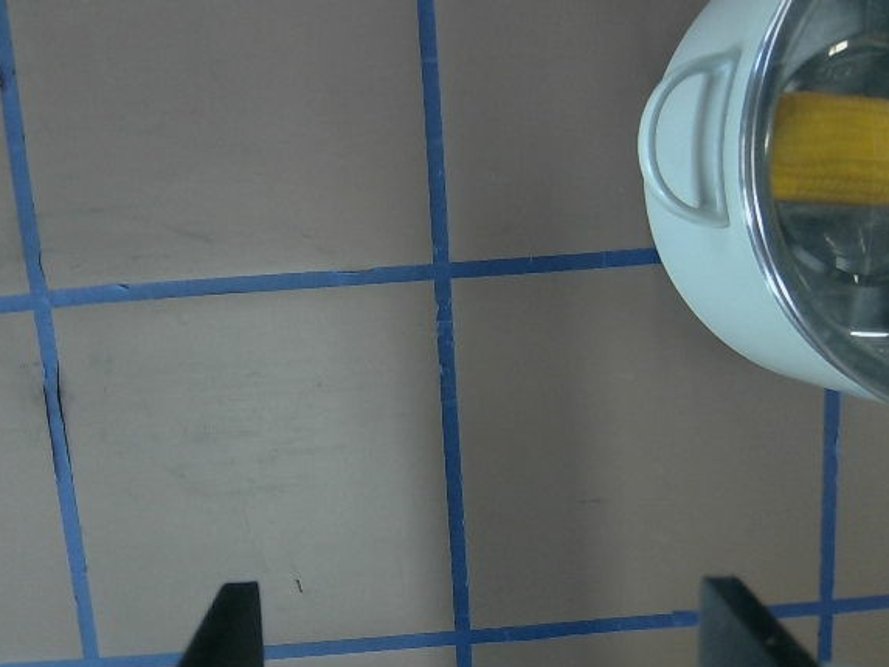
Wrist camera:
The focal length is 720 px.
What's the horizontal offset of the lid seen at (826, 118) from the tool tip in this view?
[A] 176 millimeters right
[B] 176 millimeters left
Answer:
A
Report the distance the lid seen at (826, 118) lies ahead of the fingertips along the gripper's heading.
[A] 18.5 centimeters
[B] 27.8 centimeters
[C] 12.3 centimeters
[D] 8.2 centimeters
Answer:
A
